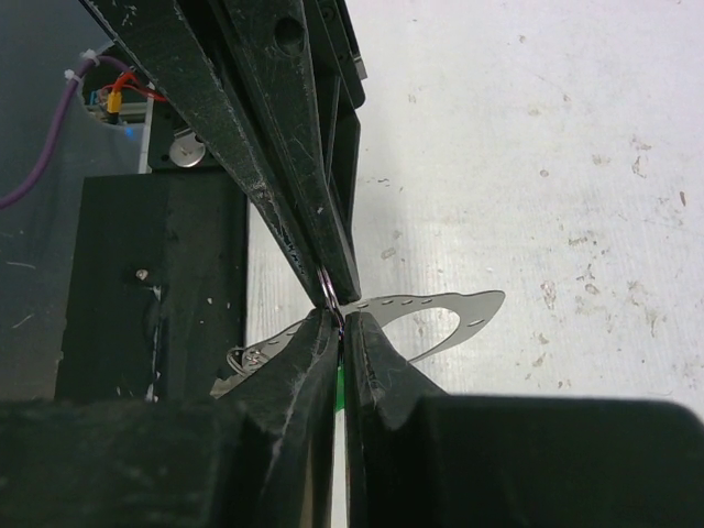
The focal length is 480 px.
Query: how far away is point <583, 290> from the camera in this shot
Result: 356 millimetres
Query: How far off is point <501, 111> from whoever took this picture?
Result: 407 millimetres
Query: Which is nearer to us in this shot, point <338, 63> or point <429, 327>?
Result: point <338, 63>
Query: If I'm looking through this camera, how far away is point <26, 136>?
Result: 410 millimetres
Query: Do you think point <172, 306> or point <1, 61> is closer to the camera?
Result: point <172, 306>
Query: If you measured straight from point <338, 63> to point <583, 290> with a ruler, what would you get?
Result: 275 millimetres
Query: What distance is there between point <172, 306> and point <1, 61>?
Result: 300 millimetres
